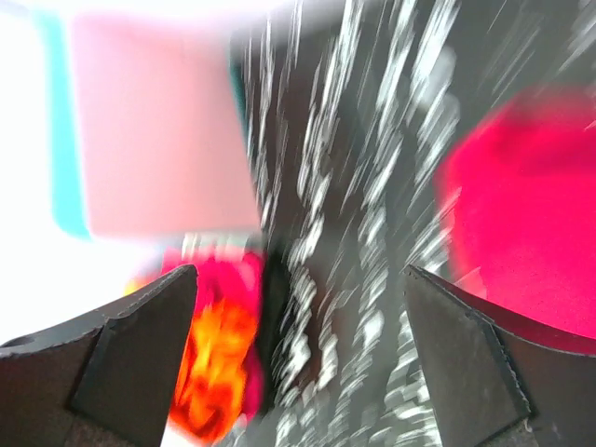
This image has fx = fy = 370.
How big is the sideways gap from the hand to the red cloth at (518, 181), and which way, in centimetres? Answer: right: 13.9cm
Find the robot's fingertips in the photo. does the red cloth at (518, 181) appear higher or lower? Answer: higher
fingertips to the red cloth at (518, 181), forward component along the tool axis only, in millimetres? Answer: 87mm
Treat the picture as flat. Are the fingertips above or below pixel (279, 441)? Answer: above
